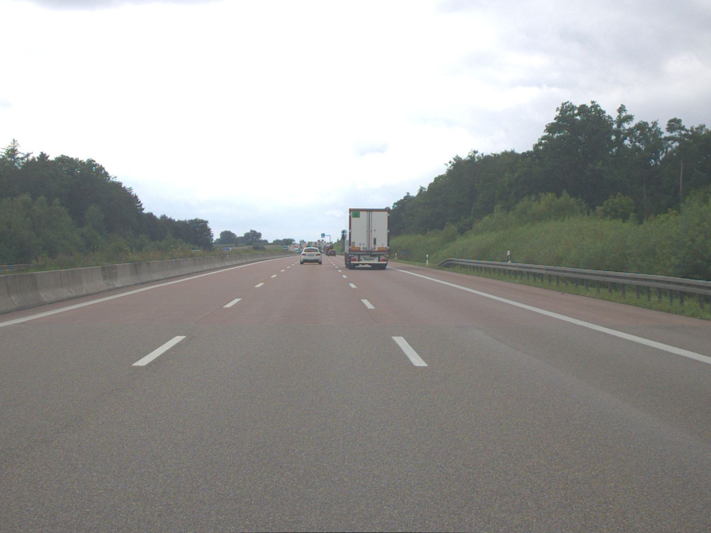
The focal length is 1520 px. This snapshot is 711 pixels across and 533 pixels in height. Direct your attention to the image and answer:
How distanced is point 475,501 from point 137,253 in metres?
52.3

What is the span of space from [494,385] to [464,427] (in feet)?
12.3

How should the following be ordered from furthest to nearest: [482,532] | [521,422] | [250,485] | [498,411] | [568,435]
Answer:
[498,411] → [521,422] → [568,435] → [250,485] → [482,532]

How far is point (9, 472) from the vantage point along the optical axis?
10.1 meters

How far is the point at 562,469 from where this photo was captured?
34.4 feet

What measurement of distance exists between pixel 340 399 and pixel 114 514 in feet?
21.4

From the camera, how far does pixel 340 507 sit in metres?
9.00

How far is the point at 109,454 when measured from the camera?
1114 centimetres

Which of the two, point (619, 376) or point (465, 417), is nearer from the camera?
point (465, 417)

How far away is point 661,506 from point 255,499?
2.43 m

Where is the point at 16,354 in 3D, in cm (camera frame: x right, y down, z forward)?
(-460, 119, 2062)

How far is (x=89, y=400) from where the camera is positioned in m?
14.8

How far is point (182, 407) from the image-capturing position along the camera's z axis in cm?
1435

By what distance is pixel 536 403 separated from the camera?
1467cm

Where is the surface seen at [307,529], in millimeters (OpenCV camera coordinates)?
(-259, 1409, 8206)

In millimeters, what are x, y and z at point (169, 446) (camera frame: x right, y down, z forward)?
(-1419, 1368, 11651)

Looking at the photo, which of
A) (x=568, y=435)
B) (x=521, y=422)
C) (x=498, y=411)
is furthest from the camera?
(x=498, y=411)

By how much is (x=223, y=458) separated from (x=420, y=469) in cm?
143

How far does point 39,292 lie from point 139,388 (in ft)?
69.2

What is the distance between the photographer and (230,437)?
12.0 meters

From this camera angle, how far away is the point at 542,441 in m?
11.9

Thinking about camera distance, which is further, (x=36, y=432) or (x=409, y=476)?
(x=36, y=432)

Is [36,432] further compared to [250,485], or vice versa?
[36,432]
